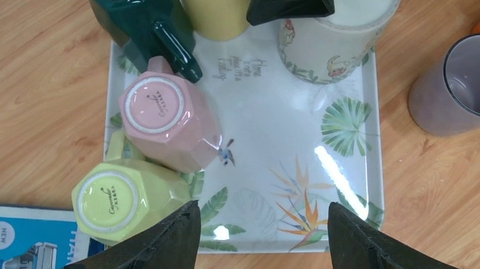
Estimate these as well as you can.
Query: I need the pink mug at pixel (169, 122) lined up with the gripper without moving the gripper. Should I move it left or right, as it appears in the image?
Result: right
Query: gripper needs to line up with the yellow-green mug at pixel (127, 194). which way should it move sideways, left or right?
Result: left
Query: On screen, relative to the pink mug at pixel (169, 122), is the yellow-green mug at pixel (127, 194) up or down?
Result: down
